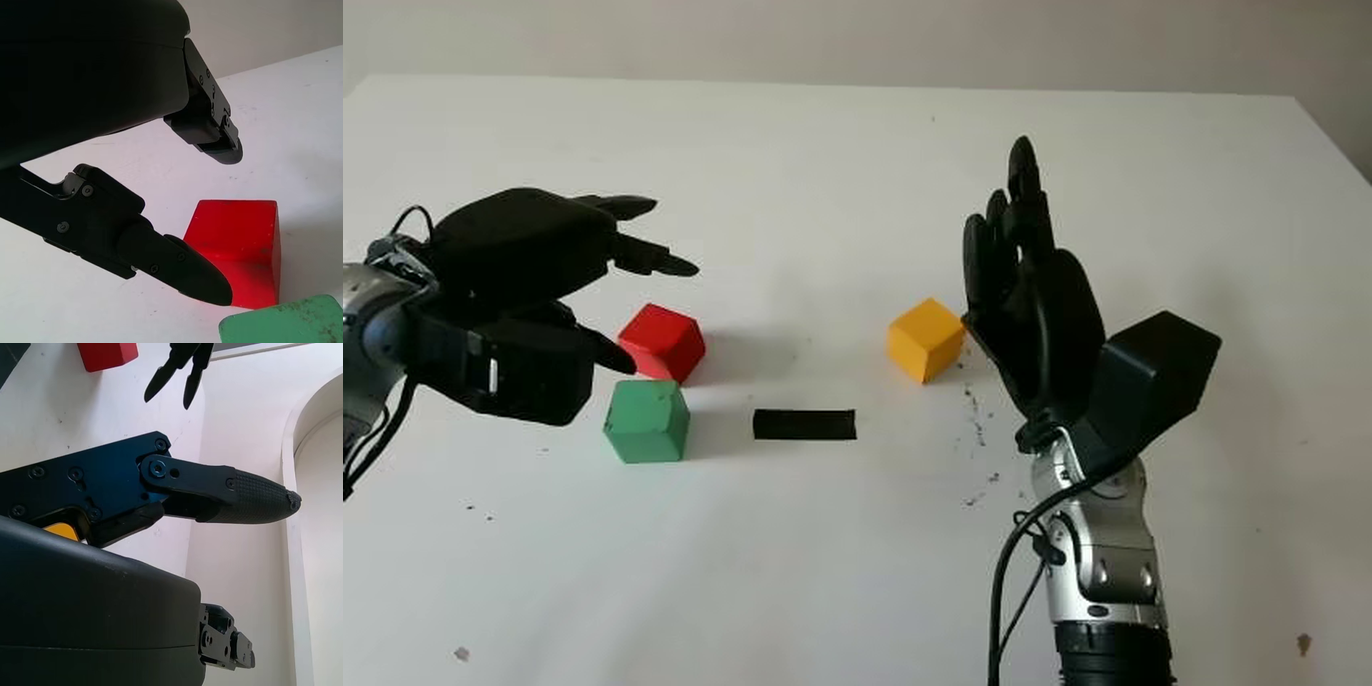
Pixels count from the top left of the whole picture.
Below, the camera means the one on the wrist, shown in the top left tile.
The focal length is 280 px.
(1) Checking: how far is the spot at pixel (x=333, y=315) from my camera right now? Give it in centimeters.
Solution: 10.8
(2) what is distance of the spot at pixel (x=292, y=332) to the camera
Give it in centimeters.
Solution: 10.6
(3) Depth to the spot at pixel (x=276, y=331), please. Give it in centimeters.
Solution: 10.8
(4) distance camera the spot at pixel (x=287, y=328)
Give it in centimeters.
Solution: 10.8
